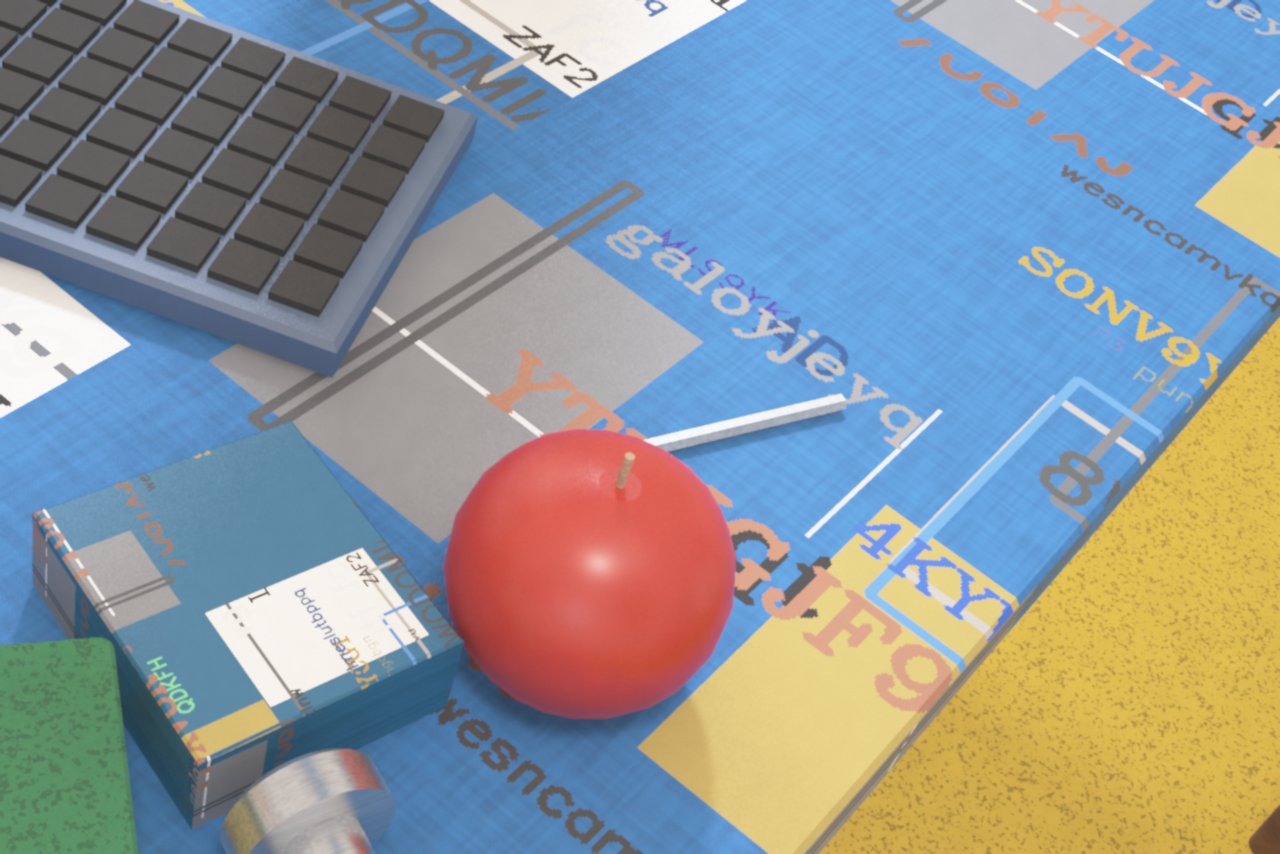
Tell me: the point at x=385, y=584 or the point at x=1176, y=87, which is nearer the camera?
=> the point at x=385, y=584
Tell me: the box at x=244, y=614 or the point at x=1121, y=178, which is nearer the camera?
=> the box at x=244, y=614
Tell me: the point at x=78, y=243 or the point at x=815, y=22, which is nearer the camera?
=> the point at x=78, y=243
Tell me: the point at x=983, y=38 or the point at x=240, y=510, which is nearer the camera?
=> the point at x=240, y=510
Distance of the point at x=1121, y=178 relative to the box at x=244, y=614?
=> 41.8 cm
